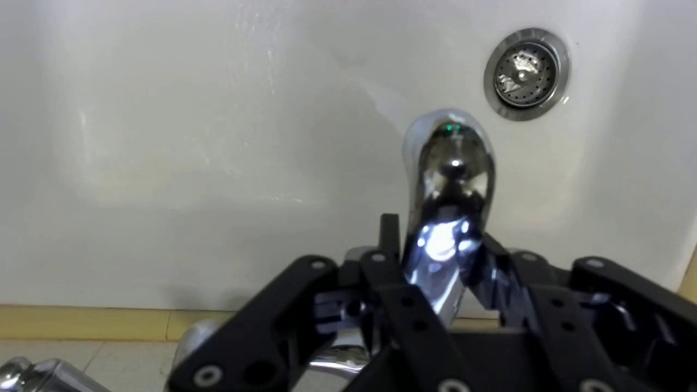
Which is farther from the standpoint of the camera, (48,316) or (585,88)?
(585,88)

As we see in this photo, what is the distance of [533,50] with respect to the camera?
1.608 feet

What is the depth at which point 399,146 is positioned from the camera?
20.19 inches

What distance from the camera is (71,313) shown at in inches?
14.14

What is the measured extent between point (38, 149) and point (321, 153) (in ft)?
0.997

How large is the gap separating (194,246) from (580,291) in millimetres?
393

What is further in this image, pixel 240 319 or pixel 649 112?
pixel 649 112

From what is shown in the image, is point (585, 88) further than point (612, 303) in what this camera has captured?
Yes

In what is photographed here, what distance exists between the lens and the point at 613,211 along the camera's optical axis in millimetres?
504

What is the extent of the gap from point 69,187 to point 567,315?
52.0 centimetres

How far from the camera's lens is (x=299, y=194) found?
51.5cm

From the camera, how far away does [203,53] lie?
0.452m

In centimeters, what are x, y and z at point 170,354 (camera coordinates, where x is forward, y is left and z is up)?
(34.8, 15.8, -13.7)

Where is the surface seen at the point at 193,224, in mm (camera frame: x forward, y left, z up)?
(465, 184, -31)

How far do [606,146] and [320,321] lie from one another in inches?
21.23

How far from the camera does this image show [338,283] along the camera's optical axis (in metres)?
0.114

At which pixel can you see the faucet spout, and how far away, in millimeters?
(457, 174), 139 millimeters

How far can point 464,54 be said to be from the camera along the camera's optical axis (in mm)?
484
